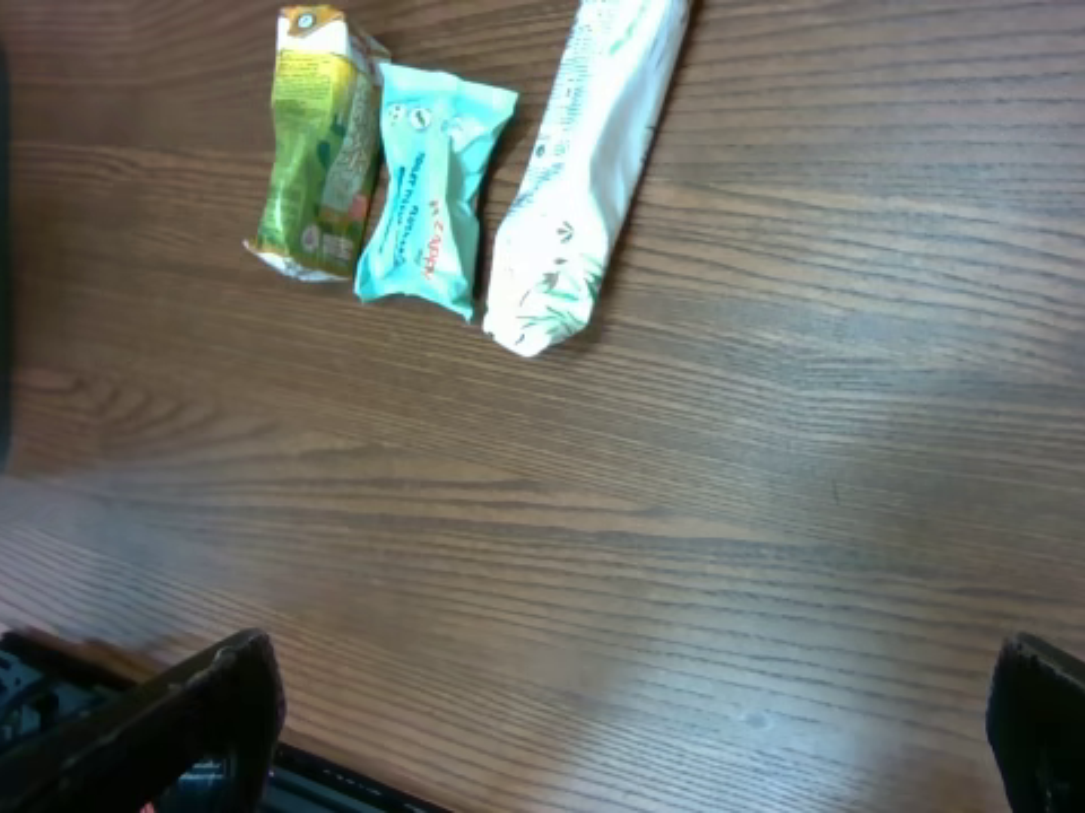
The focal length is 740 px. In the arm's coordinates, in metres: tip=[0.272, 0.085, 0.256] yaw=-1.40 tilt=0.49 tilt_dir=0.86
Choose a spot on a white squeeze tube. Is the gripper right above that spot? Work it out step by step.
White squeeze tube: at (559, 229)
Where the gripper would land: (812, 446)
Gap right in the picture ≈ -0.118 m
Gap up in the picture ≈ 0.104 m
Picture right, in the arm's axes = (cos(yaw), sin(yaw)) = (cos(-1.40), sin(-1.40)) = (0.170, -0.985)
Picture up, in the arm's axes = (-sin(yaw), cos(yaw)) = (0.985, 0.170)
Move = gap right × picture right + gap up × picture up = -0.118 × (0.170, -0.985) + 0.104 × (0.985, 0.170) = (0.082, 0.134) m
Goal = tip + move = (0.272, 0.085) + (0.082, 0.134) = (0.354, 0.219) m
Length of the move = √(0.082² + 0.134²) = 0.157 m
Lined up (within 0.02 m)? 0.157 ≥ 0.02, so no
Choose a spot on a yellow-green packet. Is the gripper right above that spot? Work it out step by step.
Yellow-green packet: at (328, 55)
Where the gripper would land: (812, 446)
Gap right in the picture ≈ -0.234 m
Gap up in the picture ≈ 0.193 m
Picture right, in the arm's axes = (cos(yaw), sin(yaw)) = (cos(-1.40), sin(-1.40)) = (0.170, -0.985)
Picture up, in the arm's axes = (-sin(yaw), cos(yaw)) = (0.985, 0.170)
Move = gap right × picture right + gap up × picture up = -0.234 × (0.170, -0.985) + 0.193 × (0.985, 0.170) = (0.150, 0.263) m
Goal = tip + move = (0.272, 0.085) + (0.150, 0.263) = (0.422, 0.348) m
Length of the move = √(0.150² + 0.263²) = 0.303 m
Lined up (within 0.02 m)? 0.303 ≥ 0.02, so no
